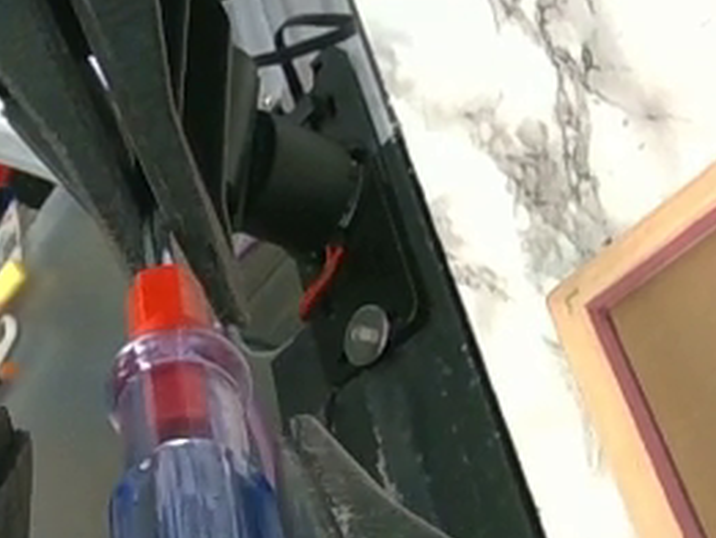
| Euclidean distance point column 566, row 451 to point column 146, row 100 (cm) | 28.7 |
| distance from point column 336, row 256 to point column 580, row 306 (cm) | 17.4 |
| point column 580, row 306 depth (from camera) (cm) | 41.0 |
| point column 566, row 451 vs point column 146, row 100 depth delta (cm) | 24.5 |
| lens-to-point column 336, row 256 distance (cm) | 55.6 |
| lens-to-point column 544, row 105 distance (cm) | 48.4 |
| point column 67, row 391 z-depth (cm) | 79.3 |
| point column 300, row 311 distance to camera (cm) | 57.2 |
